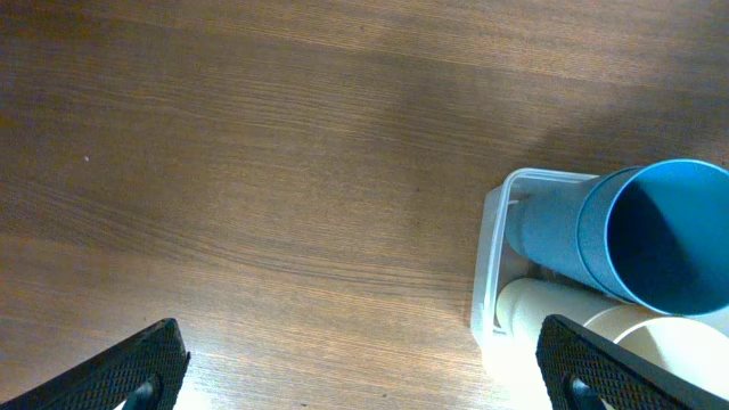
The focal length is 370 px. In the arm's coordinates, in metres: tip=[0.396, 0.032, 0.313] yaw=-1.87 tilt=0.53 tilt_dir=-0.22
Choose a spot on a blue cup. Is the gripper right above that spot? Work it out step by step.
Blue cup: pixel (627, 229)
Where the gripper would land: (376, 257)
Gap right in the image ≈ 0.204 m
Gap up in the image ≈ 0.033 m
Image right, in the arm's axes = (cos(yaw), sin(yaw)) = (cos(-1.87), sin(-1.87)) = (-0.295, -0.956)
Image up, in the arm's axes = (-sin(yaw), cos(yaw)) = (0.956, -0.295)
Move = gap right * image right + gap up * image up = 0.204 * (-0.295, -0.956) + 0.033 * (0.956, -0.295) = (-0.029, -0.205) m
Target = tip + move = (0.396, 0.032) + (-0.029, -0.205) = (0.367, -0.173) m
Distance to move = sqrt((-0.029)^2 + (-0.205)^2) = 0.207 m
Lined up (within 0.02 m)? 0.207 >= 0.02, so no
